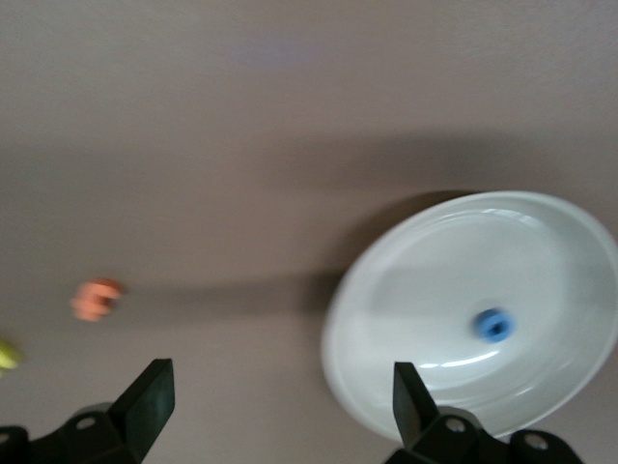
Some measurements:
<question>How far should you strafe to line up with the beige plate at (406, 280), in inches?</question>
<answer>right: 2.9 in</answer>
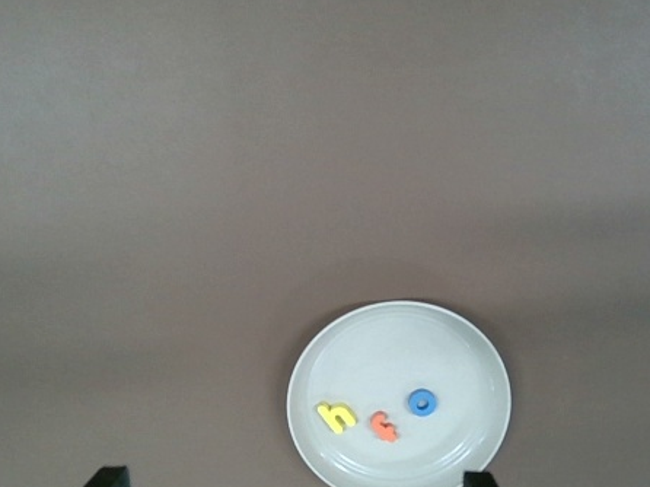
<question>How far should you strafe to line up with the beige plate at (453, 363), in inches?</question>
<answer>right: 4.6 in</answer>
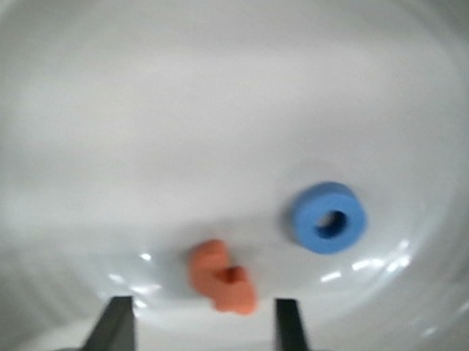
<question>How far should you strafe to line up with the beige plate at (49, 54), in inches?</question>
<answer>left: 1.6 in</answer>
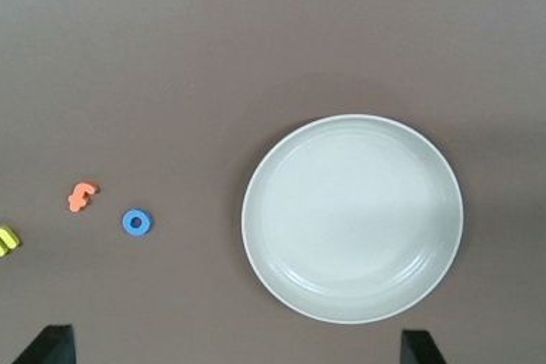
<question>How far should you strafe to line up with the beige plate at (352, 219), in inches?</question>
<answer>right: 3.2 in</answer>
